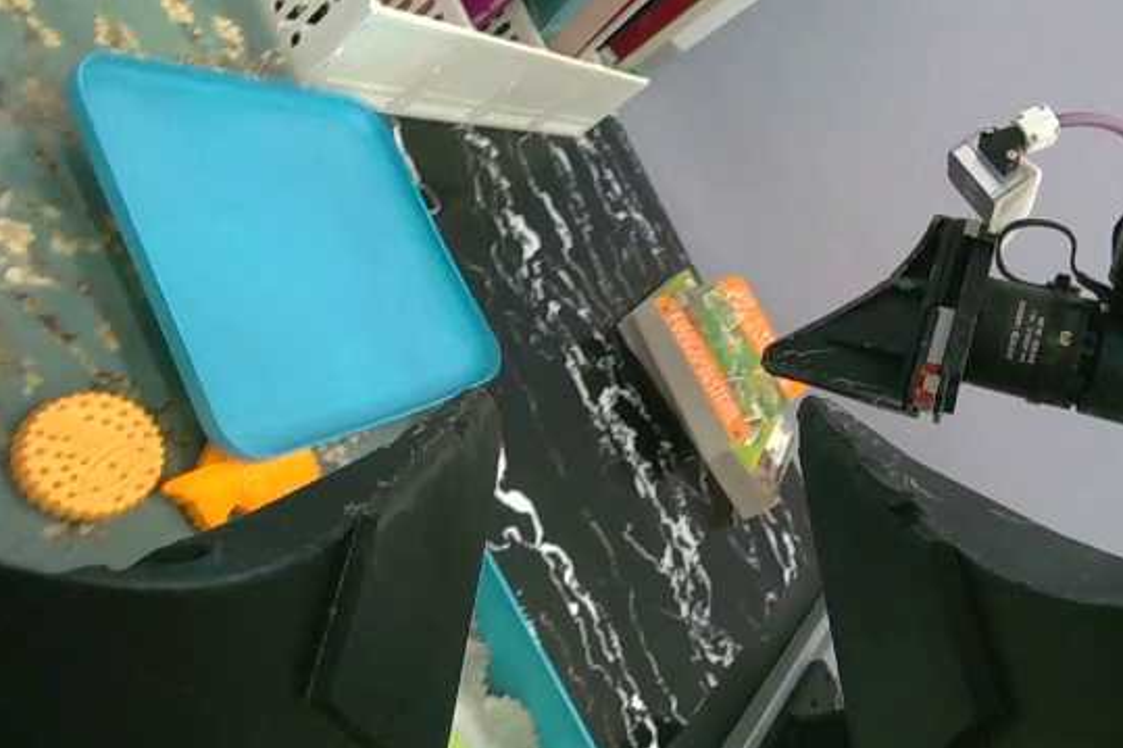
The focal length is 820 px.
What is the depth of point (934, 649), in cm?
8.2
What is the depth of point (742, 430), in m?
0.641
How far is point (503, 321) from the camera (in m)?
0.547
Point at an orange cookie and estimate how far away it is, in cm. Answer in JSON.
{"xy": [88, 453], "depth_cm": 29.0}
